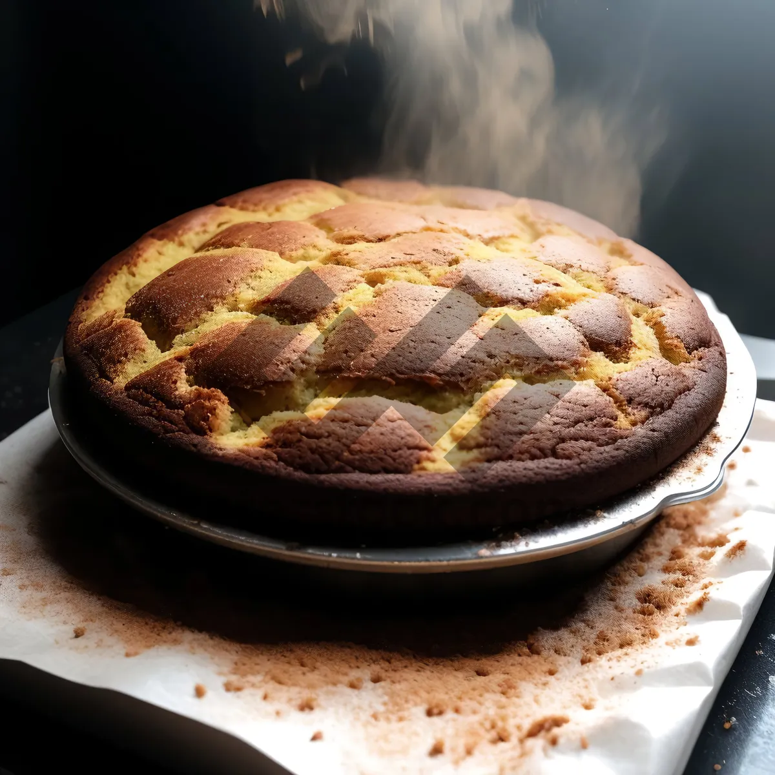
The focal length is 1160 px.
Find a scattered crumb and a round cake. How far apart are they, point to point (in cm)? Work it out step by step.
Scattered crumb: pixel (546, 724), depth ≈ 35.5 cm
Round cake: pixel (394, 355), depth ≈ 39.8 cm
Gap across the image ≈ 12.4 cm
Depth gap = 39.8 - 35.5 = 4.3 cm
Straight-line distance = √(gap across the image² + depth gap²) = √(12.4² + 4.3²) = 13.1 cm
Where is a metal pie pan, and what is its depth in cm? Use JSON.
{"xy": [472, 554], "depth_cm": 36.6}
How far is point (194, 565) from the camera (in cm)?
41.6
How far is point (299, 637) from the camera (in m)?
0.389
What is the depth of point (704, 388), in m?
0.425
